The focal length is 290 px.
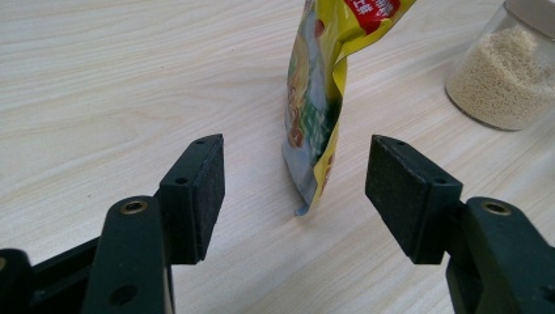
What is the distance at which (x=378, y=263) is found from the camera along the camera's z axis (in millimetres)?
156

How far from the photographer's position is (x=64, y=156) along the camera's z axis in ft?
0.554

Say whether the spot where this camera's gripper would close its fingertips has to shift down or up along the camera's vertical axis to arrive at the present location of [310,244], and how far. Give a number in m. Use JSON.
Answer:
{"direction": "down", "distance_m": 0.046}

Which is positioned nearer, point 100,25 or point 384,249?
point 384,249

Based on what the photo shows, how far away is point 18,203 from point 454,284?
0.197m

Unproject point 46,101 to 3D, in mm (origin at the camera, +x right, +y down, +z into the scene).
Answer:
(-158, -38, 192)

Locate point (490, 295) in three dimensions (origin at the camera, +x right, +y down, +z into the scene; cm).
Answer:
(4.1, 2.7, 5.5)

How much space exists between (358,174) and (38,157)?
0.646ft

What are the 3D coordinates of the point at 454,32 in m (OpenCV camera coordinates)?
(0.215, -0.152, 0.341)

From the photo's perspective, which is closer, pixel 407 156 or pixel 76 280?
pixel 76 280

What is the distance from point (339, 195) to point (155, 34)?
215mm

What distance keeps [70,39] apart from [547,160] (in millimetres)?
401

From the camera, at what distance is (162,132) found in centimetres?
19.0

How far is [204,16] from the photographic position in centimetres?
28.6

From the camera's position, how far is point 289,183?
7.05 inches

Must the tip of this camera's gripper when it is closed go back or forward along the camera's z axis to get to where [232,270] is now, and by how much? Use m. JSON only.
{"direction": "forward", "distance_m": 0.032}

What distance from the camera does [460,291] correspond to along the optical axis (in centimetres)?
6.7

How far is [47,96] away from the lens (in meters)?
0.195

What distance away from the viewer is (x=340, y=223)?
0.167 m

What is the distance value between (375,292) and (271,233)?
6.2 cm

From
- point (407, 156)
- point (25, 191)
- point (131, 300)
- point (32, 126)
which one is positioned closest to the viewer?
point (131, 300)

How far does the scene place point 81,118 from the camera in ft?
0.616

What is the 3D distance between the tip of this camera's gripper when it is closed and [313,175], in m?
0.014

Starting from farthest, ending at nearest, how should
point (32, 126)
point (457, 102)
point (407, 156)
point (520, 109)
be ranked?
point (457, 102)
point (520, 109)
point (32, 126)
point (407, 156)

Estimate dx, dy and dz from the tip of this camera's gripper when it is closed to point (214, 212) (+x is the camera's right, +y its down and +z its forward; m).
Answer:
(-0.031, 0.016, -0.019)

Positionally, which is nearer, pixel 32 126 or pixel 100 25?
pixel 32 126
